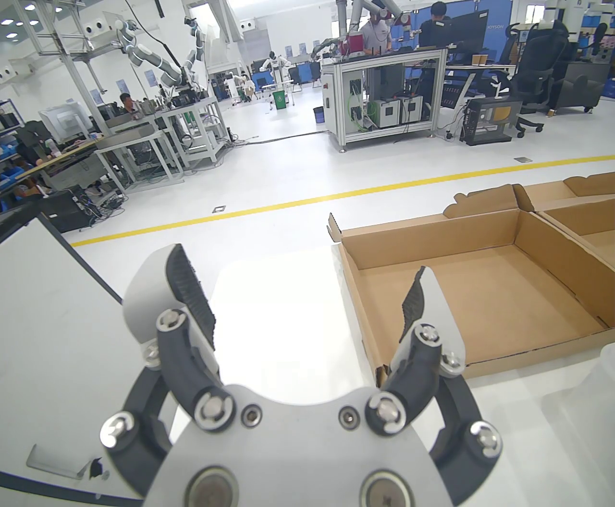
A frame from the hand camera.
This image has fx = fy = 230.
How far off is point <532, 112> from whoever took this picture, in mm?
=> About 2851 mm
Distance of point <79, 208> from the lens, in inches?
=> About 94.5 in
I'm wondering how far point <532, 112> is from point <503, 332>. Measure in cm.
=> About 442.3 cm
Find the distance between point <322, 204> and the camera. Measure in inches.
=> About 79.1 in
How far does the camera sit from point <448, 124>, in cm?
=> About 267.8 cm
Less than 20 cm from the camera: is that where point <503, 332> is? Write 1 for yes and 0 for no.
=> 0
